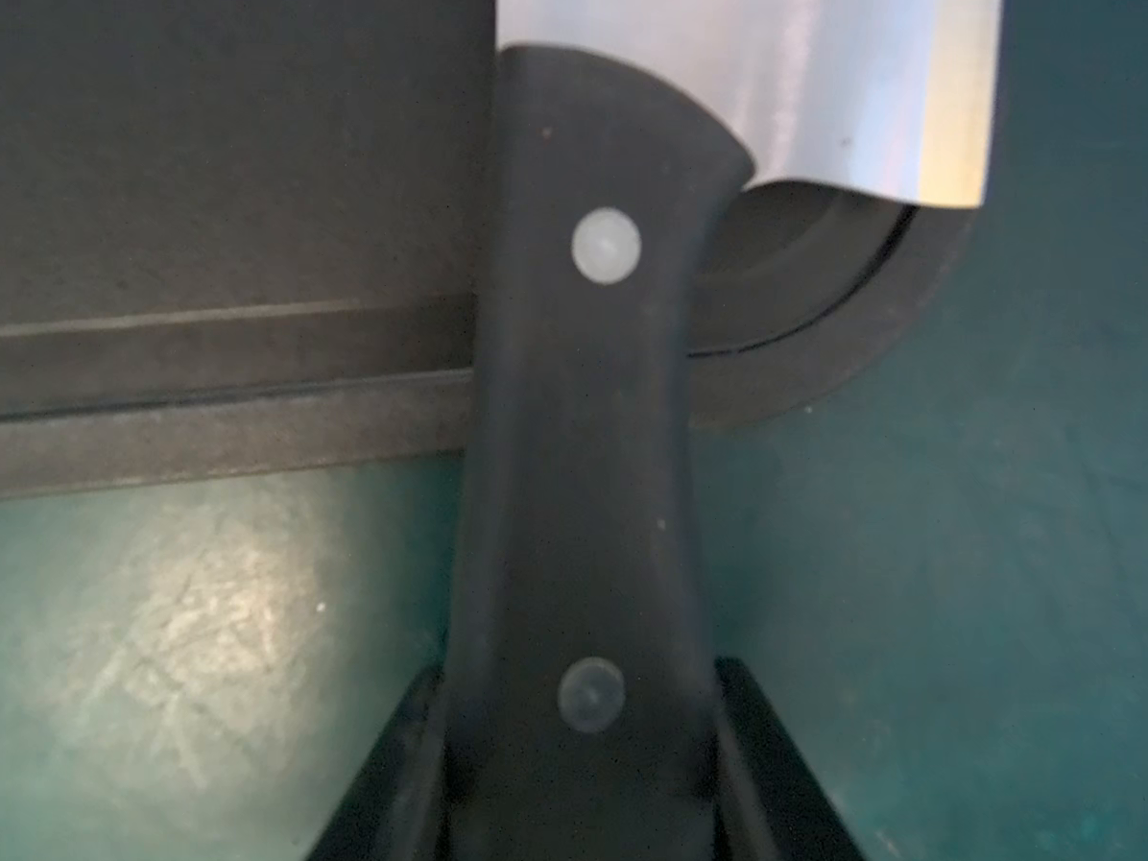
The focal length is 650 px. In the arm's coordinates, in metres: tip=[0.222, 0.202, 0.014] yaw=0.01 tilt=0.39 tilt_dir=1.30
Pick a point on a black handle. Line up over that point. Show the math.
Black handle: at (581, 791)
Spot straight below the gripper: (586, 736)
Error right in the picture ≈ -0.004 m
Error up in the picture ≈ 0.006 m (measured parallel to the ground, though from here the point appears below the landing spot)
Picture right, in the arm's axes = (cos(yaw), sin(yaw)) = (cos(0.01), sin(0.01)) = (1.000, 0.010)
Picture up, in the arm's axes = (-sin(yaw), cos(yaw)) = (-0.010, 1.000)
Move = error right · picture right + error up · picture up = -0.004 · (1.000, 0.010) + 0.006 · (-0.010, 1.000) = (-0.004, 0.006) m
Target = tip + move = (0.222, 0.202) + (-0.004, 0.006) = (0.218, 0.208) m
Length of the move = √((-0.004)² + 0.006²) = 0.007 m
Lined up before the move (within 0.02 m)? 0.007 < 0.02, so yes
